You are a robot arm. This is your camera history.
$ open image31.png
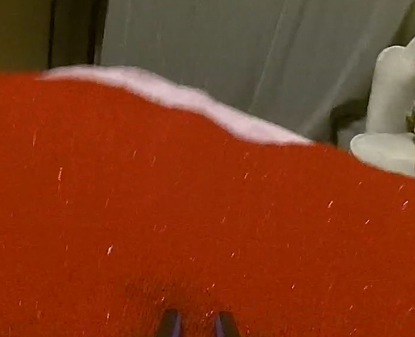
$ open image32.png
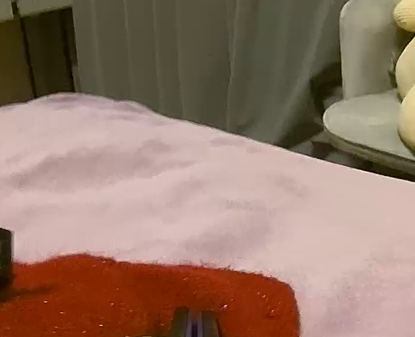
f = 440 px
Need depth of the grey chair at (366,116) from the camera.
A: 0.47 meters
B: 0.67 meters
B
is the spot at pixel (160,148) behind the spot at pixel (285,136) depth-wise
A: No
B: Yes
A
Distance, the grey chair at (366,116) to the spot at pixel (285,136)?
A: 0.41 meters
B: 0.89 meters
A
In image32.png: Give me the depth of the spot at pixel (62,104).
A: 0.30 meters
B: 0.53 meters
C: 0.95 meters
B
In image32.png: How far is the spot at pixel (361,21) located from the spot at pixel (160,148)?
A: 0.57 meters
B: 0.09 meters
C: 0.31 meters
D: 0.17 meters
A
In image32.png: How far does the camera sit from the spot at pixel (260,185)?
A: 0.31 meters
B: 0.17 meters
A
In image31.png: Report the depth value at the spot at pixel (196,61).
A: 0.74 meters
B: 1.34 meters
B
